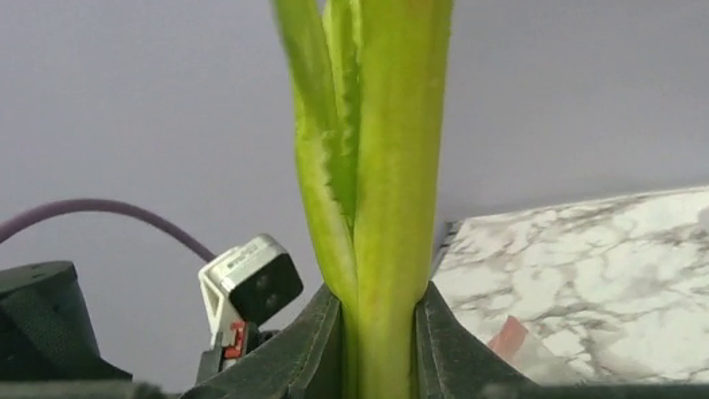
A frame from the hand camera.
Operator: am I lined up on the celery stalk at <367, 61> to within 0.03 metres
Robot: no
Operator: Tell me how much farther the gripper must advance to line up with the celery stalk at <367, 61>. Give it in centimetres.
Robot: Roughly 1.5 centimetres.
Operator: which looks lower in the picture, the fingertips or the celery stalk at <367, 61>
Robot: The fingertips.
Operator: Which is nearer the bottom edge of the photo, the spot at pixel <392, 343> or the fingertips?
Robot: The spot at pixel <392, 343>.
